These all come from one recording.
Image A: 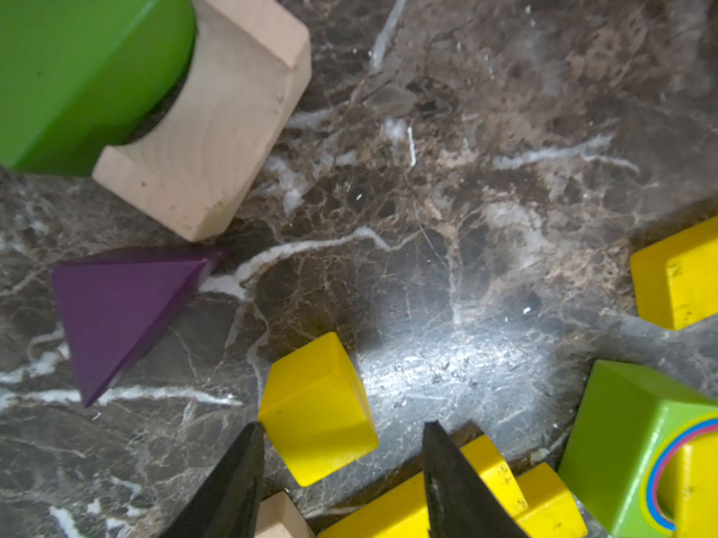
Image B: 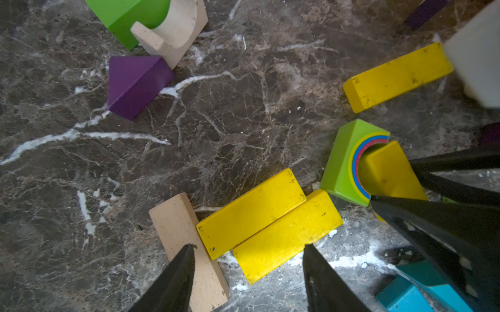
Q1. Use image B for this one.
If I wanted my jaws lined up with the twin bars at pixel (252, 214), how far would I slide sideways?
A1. Around 3 millimetres to the right.

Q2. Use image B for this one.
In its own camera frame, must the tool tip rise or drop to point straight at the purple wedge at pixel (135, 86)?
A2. Up.

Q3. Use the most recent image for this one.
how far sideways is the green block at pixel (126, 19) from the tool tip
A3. That's 101 millimetres to the left.

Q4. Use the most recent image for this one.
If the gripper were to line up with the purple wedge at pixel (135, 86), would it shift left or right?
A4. Pretty sure it's left.

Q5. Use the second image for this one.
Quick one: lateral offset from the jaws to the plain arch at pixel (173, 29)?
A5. 68 millimetres to the left, roughly.

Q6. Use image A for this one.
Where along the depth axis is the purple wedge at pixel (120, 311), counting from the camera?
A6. Its depth is about 83 millimetres.

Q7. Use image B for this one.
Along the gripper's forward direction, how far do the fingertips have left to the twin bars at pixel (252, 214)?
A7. It's 45 millimetres.

